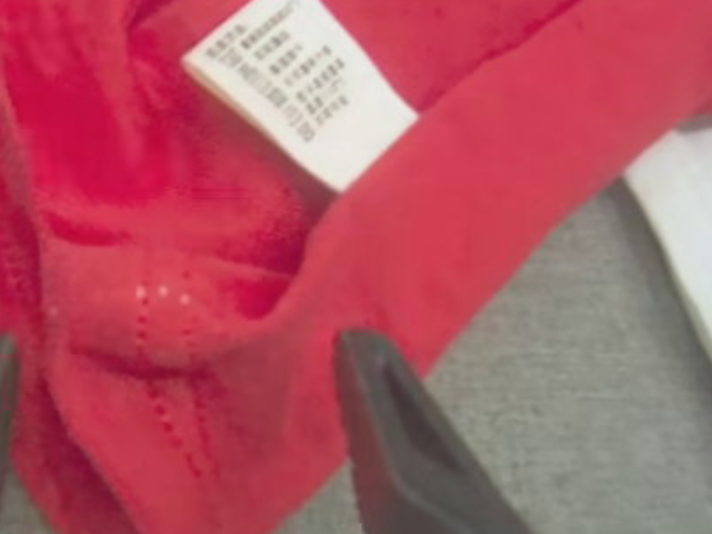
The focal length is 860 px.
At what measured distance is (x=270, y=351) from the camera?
107 mm

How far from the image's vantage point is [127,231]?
12.2 centimetres

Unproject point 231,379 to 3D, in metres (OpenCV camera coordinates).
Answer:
(-0.015, 0.014, 0.106)

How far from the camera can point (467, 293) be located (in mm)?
138

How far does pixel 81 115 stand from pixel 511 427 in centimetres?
8.5

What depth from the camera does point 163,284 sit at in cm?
10.2

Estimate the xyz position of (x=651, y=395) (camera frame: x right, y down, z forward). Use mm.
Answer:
(51, 23, 162)

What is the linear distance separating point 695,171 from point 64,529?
140 mm

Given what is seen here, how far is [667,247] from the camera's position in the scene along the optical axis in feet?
0.565

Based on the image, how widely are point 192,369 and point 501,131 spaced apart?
0.218ft

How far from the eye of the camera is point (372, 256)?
4.91 inches

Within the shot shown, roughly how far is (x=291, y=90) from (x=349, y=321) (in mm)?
36

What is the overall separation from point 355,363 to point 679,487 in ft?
0.274

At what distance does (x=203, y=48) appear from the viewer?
127 millimetres

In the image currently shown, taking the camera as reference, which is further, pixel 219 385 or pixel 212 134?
pixel 212 134

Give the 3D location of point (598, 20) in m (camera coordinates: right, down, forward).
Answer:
(0.040, -0.042, 0.156)

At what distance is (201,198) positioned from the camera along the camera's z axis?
12.8 cm

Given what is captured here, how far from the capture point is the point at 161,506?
10.0 centimetres
